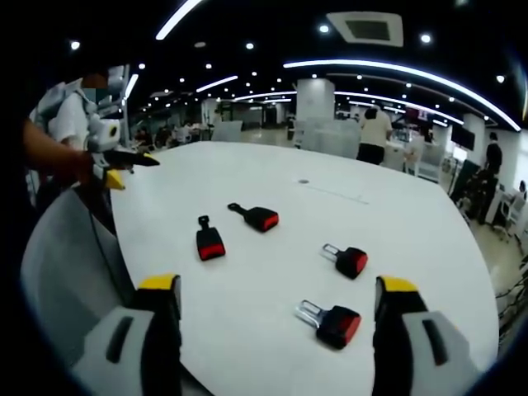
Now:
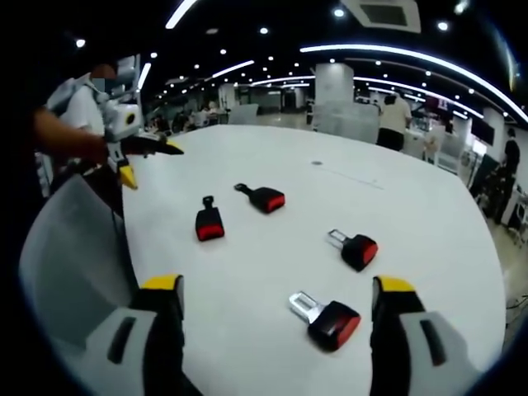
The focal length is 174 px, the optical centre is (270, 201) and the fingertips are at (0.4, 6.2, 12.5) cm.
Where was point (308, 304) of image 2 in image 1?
[312, 311]
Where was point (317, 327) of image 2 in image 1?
[325, 329]
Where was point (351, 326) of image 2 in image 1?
[353, 327]
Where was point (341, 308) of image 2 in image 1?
[343, 312]
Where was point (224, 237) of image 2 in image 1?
[225, 256]
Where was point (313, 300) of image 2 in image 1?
[316, 307]
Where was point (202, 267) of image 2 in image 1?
[207, 285]
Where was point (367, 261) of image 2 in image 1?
[359, 270]
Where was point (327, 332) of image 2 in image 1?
[334, 332]
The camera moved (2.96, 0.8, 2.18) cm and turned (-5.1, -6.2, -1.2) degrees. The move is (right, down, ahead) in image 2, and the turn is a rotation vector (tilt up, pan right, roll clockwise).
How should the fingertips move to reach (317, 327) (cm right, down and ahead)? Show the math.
In image 1: (325, 329)
Lens distortion: too large to triangulate
Depth ≈ 14.0 cm
Right of the camera ≈ 4.8 cm
Down from the camera ≈ 12.9 cm
Offset = (right, down, depth) − fingertips = (4.8, 12.9, 14.0) − (0.4, 6.2, 12.5) = (4.4, 6.7, 1.5) cm
Between the fingers? no
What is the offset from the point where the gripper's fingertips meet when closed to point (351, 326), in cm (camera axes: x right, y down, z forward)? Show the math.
In image 1: (353, 327)
Lens distortion: too large to triangulate
Depth ≈ 13.1 cm
Right of the camera ≈ 8.2 cm
Down from the camera ≈ 12.8 cm
Offset = (right, down, depth) − fingertips = (8.2, 12.8, 13.1) − (0.4, 6.2, 12.5) = (7.8, 6.6, 0.6) cm
Between the fingers? no
